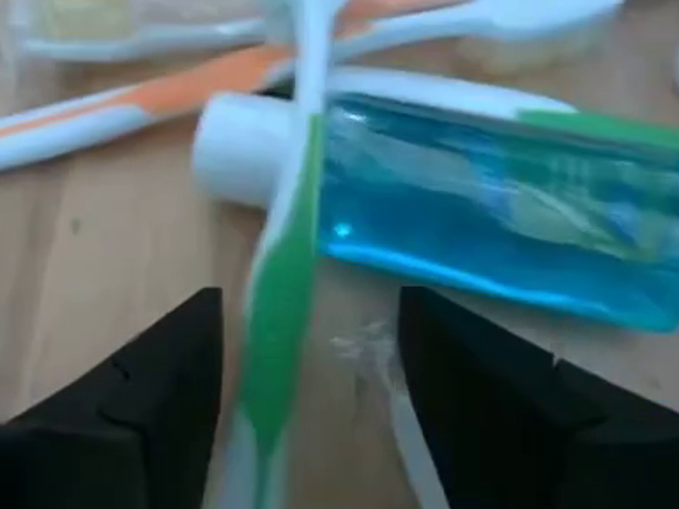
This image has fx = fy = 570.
State whether the blue tube at column 510, row 209 appears left or right of the gripper. Answer: right
Tell me whether the blue tube at column 510, row 209 is above or below the gripper axis in the wrist view, and how far. Measure in cm. No need to be exact. Say it as you would aloud. Answer: up by two centimetres
How far does the camera sit from the blue tube at column 510, row 209 in cm? No need to be exact. Say it as you would aloud. Answer: nine centimetres
